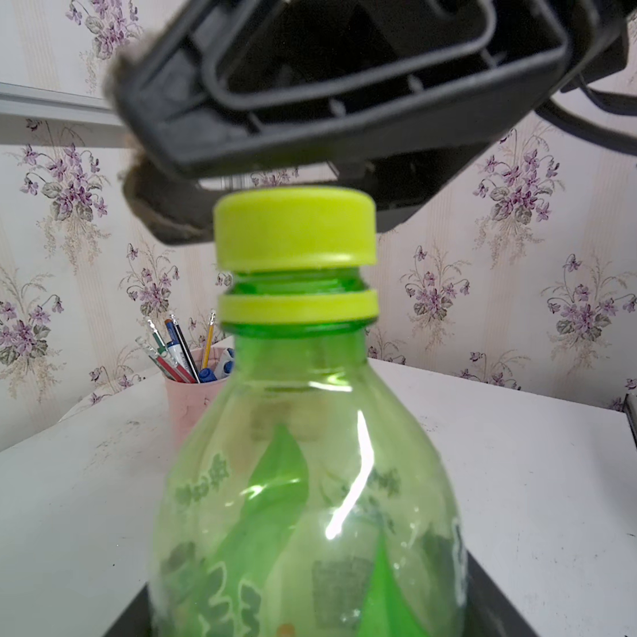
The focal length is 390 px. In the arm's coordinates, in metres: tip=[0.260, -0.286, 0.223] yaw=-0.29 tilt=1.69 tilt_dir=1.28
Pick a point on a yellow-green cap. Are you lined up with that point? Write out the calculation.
Yellow-green cap: at (294, 231)
Spot straight below the gripper: (321, 558)
Gap right in the image ≈ -0.004 m
Gap up in the image ≈ -0.003 m
Image right, in the arm's axes = (cos(yaw), sin(yaw)) = (cos(-0.29), sin(-0.29)) = (0.958, -0.286)
Image up, in the arm's axes = (-sin(yaw), cos(yaw)) = (0.286, 0.958)
Move = gap right * image right + gap up * image up = -0.004 * (0.958, -0.286) + (-0.003) * (0.286, 0.958) = (-0.005, -0.002) m
New position = tip + move = (0.260, -0.286) + (-0.005, -0.002) = (0.255, -0.288) m
Length of the move = sqrt((-0.005)^2 + (-0.002)^2) = 0.005 m
Lined up (within 0.02 m)? 0.005 < 0.02, so yes
